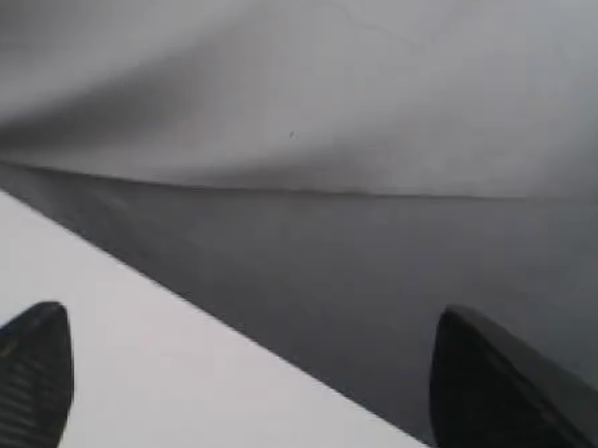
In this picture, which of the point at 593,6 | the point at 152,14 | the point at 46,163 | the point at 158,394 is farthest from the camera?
the point at 46,163

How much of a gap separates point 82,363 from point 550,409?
50.0cm

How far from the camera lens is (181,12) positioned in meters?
0.781

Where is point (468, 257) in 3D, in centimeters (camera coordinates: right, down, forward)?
(19.2, 3.8, 78.3)

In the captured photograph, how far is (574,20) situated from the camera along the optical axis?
0.641m

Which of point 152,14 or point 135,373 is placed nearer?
point 135,373

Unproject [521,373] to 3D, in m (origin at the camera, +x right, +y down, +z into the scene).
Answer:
(0.030, 0.020, 0.095)

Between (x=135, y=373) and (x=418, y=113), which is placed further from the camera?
(x=418, y=113)

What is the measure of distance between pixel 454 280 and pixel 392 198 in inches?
4.78

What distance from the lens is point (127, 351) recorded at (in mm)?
554

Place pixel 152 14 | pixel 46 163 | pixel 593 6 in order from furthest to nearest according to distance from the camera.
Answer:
pixel 46 163 → pixel 152 14 → pixel 593 6

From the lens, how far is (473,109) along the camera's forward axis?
2.319ft

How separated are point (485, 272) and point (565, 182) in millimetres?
137

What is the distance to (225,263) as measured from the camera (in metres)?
0.934

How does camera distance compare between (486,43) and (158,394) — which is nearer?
(158,394)

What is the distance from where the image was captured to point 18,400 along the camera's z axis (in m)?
0.094

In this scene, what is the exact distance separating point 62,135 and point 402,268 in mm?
508

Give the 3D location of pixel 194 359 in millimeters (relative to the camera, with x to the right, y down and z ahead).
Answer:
(-89, 116, 565)

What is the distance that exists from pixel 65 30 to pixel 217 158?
0.260 m

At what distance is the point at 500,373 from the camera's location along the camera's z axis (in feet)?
0.319

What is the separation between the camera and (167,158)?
89.2cm

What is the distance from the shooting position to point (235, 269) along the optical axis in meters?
0.933

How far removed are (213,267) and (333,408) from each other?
421mm
